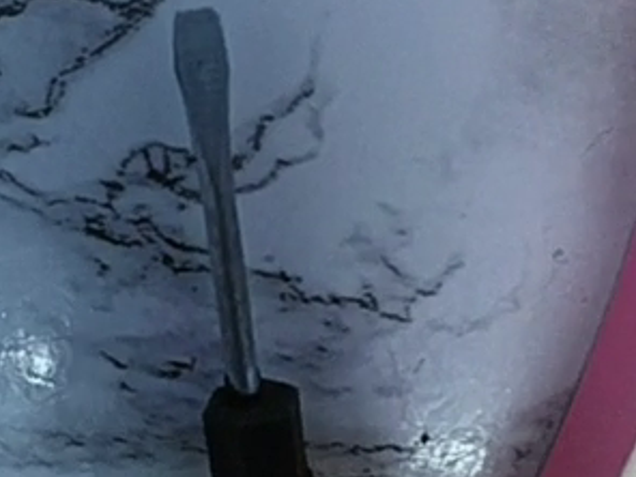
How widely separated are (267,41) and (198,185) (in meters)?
0.02

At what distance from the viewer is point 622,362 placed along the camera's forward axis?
0.10 m

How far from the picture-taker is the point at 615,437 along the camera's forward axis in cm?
9.6

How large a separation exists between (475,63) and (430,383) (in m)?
0.05

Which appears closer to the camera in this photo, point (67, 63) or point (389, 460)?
point (67, 63)

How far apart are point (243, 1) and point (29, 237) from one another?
43mm

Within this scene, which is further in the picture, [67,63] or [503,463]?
[503,463]

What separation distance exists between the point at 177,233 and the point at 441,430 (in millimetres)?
50

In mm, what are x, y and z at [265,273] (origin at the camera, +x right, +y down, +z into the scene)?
(-7, 5, 98)

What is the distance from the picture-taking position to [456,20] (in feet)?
0.30

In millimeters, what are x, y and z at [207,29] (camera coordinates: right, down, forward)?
(-14, -27, 89)

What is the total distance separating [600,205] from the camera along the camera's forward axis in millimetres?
102

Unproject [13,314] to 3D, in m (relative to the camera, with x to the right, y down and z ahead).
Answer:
(-0.043, 0.011, 0.095)

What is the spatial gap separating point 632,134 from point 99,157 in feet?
0.25

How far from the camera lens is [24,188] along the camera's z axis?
9.1cm

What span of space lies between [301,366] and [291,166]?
2.9 centimetres

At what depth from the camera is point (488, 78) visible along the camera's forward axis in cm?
9.5

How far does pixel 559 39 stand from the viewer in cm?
9.5

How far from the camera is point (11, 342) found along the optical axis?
96 mm

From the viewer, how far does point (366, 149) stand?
95mm
